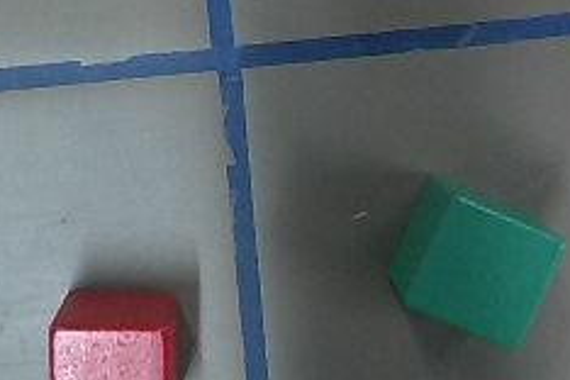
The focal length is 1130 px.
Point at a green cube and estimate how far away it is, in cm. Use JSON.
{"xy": [476, 266], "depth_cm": 44.2}
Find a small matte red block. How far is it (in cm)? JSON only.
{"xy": [113, 339], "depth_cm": 44.9}
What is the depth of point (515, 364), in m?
0.500
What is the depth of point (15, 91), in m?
0.490
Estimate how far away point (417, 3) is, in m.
0.482
